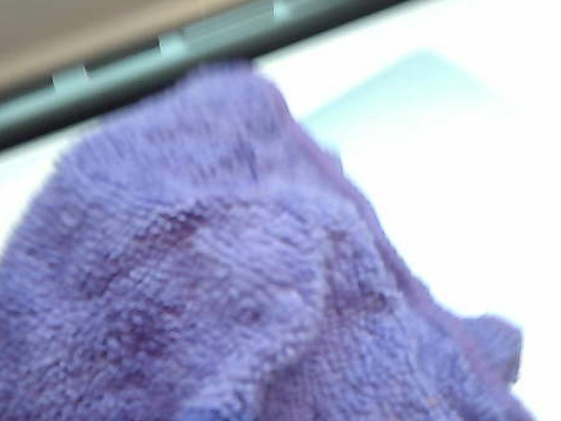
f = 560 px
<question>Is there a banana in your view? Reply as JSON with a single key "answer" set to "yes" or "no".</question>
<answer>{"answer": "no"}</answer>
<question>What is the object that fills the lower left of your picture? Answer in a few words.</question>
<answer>a fuzzy purple cloth</answer>
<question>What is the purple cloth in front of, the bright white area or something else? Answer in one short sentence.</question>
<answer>The purple cloth is in front of the bright white area.</answer>
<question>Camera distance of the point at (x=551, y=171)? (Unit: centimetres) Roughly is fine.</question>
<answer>22</answer>
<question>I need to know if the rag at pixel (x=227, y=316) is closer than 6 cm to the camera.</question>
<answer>No</answer>
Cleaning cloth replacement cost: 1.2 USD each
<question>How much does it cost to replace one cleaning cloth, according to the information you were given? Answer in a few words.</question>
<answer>1.2 USD</answer>
